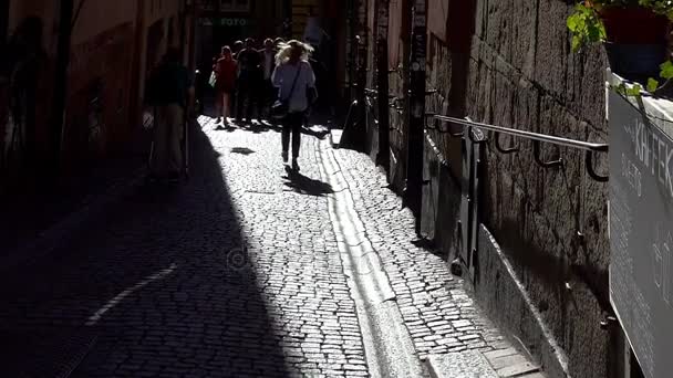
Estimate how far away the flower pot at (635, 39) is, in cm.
519.1
